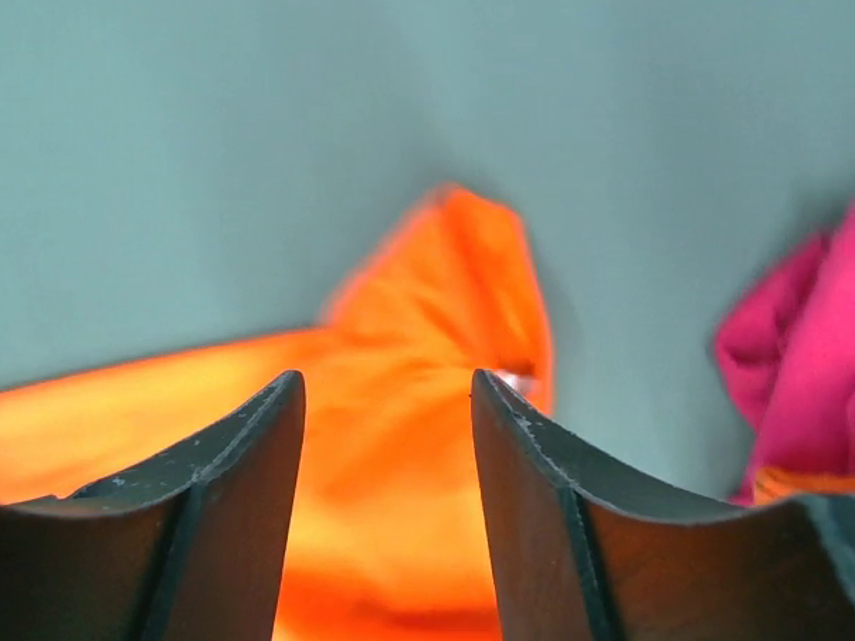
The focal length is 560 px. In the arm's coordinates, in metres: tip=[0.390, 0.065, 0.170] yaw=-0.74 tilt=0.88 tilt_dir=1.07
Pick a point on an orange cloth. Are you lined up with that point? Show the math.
Orange cloth: pixel (387, 562)
Where the gripper would land if it went straight down: (466, 339)
Offset right in the image ≈ -0.039 m
Offset up in the image ≈ -0.117 m
Image right, in the arm's axes = (cos(yaw), sin(yaw)) = (cos(-0.74), sin(-0.74)) = (0.738, -0.674)
Image up, in the arm's axes = (-sin(yaw), cos(yaw)) = (0.674, 0.738)
Move = offset right × image right + offset up × image up = -0.039 × (0.738, -0.674) + (-0.117) × (0.674, 0.738) = (-0.108, -0.060) m
Target = tip + move = (0.390, 0.065) + (-0.108, -0.060) = (0.282, 0.005) m
Distance to move = √((-0.108)² + (-0.060)²) = 0.124 m
Lined up (within 0.02 m)? 0.124 ≥ 0.02, so no
